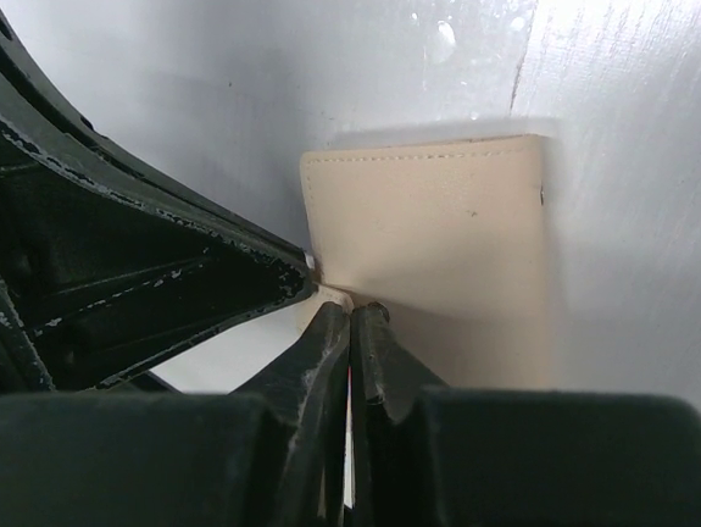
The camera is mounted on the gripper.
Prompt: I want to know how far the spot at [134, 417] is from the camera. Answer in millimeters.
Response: 33 millimeters

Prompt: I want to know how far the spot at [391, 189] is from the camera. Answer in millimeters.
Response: 139 millimeters

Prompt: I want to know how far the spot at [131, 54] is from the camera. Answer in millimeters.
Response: 206 millimeters

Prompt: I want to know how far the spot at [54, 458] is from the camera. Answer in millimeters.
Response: 32 millimeters

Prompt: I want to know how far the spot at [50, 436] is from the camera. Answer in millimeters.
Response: 32 millimeters

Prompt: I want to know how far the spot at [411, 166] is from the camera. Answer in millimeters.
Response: 133 millimeters

